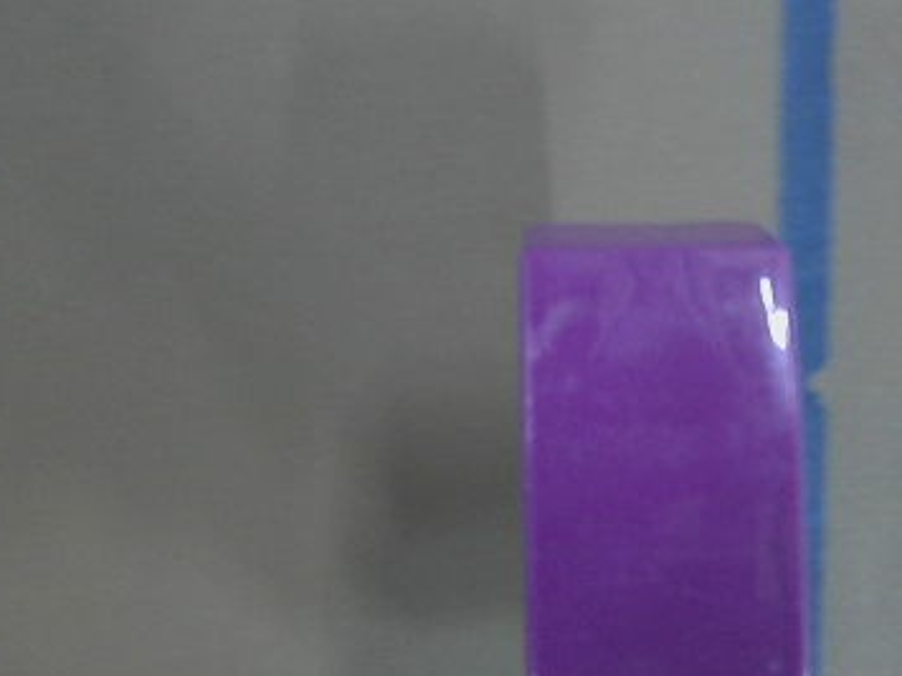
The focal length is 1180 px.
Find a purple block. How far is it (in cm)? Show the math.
Pixel: (660, 345)
Opposite edges: (530, 580), (803, 574)
Span in the image = √((803 − 530)² + (580 − 574)²) = 273 px
Physical span ≈ 3.2 cm
Depth = focal length × physical span ÷ span in the image = 1180 × 3.2 ÷ 273 = 13.8 cm
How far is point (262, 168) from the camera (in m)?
0.197
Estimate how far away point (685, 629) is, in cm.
13.6
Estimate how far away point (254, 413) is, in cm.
20.3
